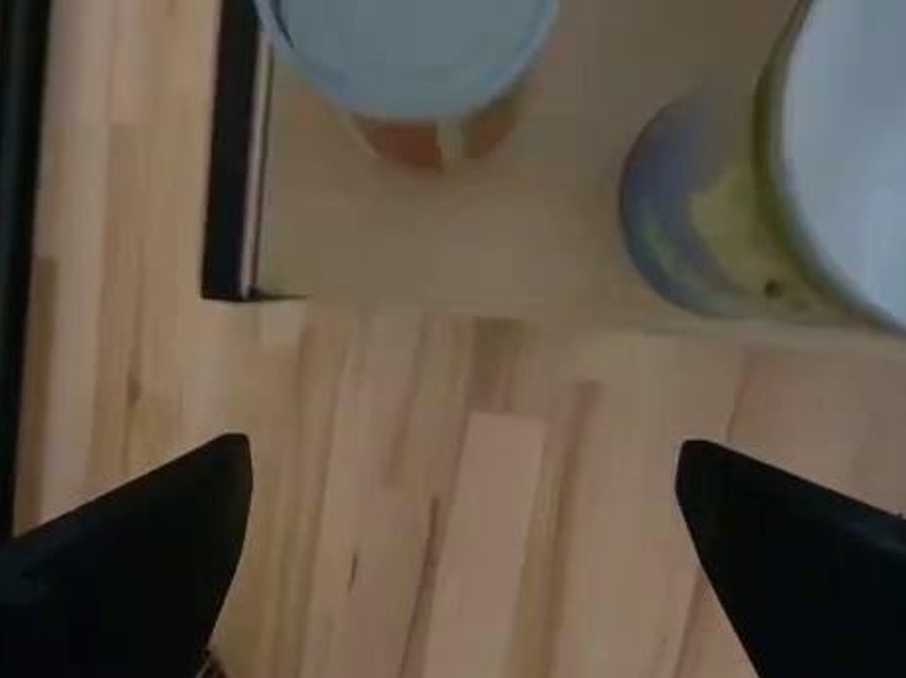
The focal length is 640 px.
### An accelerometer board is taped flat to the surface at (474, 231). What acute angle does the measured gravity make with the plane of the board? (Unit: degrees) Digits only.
90

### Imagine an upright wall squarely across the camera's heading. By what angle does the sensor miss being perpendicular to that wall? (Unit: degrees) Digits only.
5

